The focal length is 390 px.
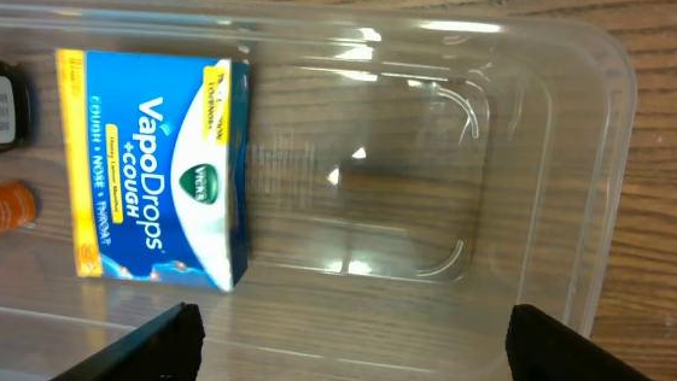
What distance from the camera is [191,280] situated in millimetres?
195

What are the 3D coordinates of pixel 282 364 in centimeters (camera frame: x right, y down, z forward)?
(-3.4, 10.8, 24.5)

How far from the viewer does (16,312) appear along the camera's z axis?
0.878ft

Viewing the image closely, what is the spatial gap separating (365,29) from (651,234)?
17.8cm

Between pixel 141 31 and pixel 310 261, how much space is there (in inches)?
6.13

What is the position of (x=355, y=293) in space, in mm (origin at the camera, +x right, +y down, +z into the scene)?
(10, 59, 227)

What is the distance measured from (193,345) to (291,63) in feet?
0.491

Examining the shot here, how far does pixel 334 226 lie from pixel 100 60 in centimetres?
13.9

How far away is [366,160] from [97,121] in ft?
0.431

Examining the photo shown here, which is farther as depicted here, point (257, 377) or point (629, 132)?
point (257, 377)

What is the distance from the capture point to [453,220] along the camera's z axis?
0.682 ft

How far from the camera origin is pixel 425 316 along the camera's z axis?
8.79 inches

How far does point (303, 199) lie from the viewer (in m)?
0.218

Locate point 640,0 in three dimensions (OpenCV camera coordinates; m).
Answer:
(0.138, -0.087, 0.172)

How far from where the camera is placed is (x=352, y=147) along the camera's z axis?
0.207m

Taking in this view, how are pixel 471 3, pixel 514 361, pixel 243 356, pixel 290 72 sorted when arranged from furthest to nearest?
pixel 243 356 > pixel 290 72 > pixel 471 3 > pixel 514 361

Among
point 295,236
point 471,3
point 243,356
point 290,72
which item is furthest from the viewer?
point 243,356

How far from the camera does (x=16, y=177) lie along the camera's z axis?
244 millimetres

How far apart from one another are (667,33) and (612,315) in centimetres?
14.4

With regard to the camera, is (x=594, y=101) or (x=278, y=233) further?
(x=278, y=233)

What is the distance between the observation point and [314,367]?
242 millimetres

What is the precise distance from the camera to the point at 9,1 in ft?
0.718

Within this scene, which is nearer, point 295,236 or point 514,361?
point 514,361
